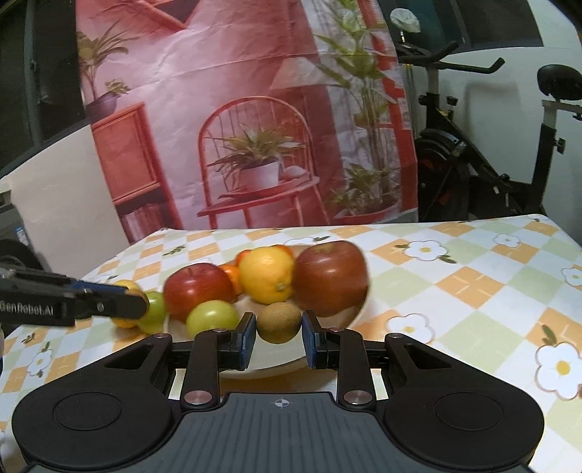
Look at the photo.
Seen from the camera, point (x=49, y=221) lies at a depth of 0.964 m.
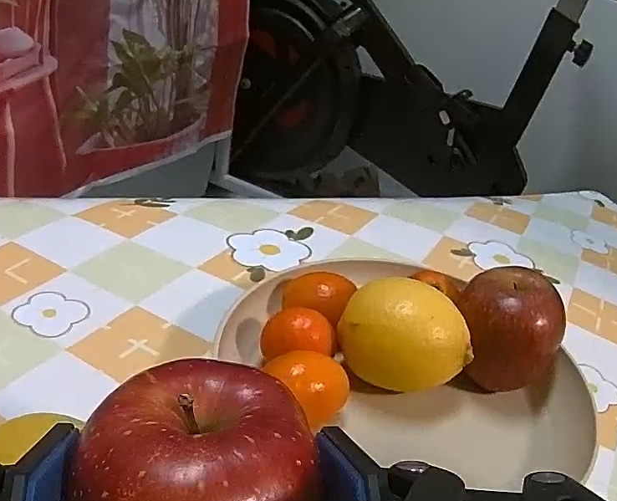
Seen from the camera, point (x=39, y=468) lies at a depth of 0.105 m.
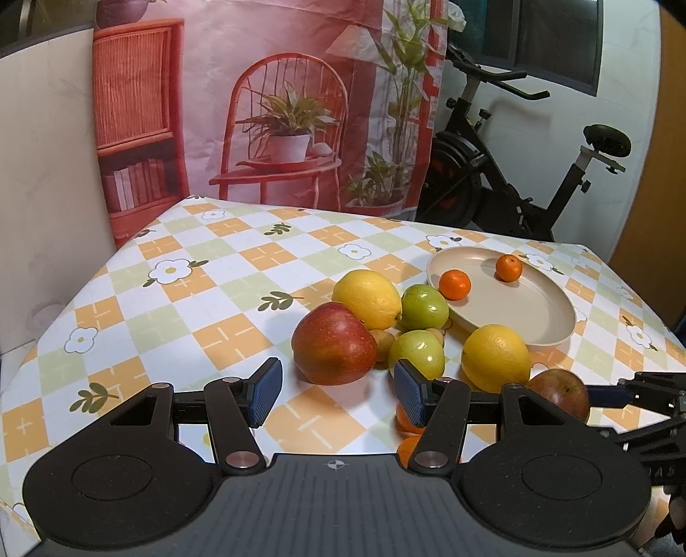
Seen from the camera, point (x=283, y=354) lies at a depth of 0.269 m.
